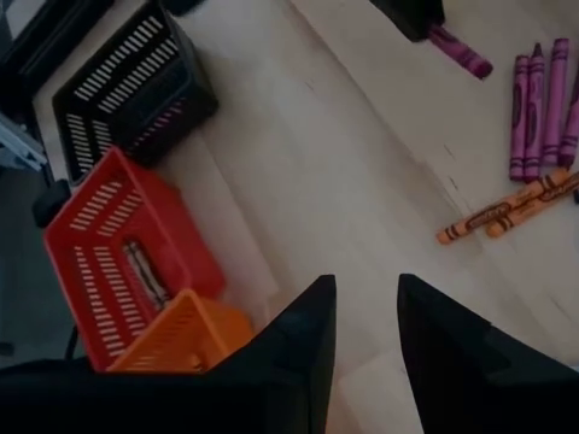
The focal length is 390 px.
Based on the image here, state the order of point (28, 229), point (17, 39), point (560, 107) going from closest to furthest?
point (560, 107), point (17, 39), point (28, 229)

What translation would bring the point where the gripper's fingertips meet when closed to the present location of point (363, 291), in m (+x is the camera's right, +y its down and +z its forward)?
(0.030, 0.033, 0.163)

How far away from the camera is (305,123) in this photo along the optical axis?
0.320 m

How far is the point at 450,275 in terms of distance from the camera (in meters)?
0.243

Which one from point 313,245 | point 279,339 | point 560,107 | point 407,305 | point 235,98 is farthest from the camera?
point 235,98

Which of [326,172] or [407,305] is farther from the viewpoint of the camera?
[326,172]

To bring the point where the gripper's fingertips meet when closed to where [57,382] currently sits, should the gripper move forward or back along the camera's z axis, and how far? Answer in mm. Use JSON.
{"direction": "back", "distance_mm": 70}

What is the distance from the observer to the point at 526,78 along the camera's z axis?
9.17 inches

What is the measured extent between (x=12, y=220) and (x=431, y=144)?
2.214 meters

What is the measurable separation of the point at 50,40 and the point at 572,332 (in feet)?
2.005

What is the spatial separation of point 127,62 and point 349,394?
0.356 metres

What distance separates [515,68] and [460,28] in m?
0.053

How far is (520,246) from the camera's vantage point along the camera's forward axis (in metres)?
0.225

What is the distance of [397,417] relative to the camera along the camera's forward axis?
24.5 cm

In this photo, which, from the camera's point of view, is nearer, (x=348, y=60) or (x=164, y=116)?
(x=348, y=60)

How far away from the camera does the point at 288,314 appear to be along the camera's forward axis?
80 mm

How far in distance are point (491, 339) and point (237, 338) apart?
0.749ft

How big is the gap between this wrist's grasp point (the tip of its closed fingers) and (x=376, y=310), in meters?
0.167

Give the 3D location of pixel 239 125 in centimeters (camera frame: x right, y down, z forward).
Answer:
(-4.3, -8.0, 35.4)

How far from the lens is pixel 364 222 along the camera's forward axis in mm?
279

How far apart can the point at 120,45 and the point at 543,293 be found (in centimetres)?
40.0

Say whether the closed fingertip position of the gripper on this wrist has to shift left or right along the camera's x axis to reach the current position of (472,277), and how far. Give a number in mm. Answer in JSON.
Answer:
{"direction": "right", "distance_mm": 93}

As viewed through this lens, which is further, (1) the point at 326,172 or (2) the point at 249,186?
(2) the point at 249,186

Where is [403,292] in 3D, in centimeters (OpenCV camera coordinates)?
(2.8, 1.9, 9.4)

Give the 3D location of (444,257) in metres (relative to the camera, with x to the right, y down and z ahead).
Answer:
(0.101, 0.026, 0.247)

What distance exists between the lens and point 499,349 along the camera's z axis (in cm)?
6.1

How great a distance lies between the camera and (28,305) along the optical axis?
1792 millimetres
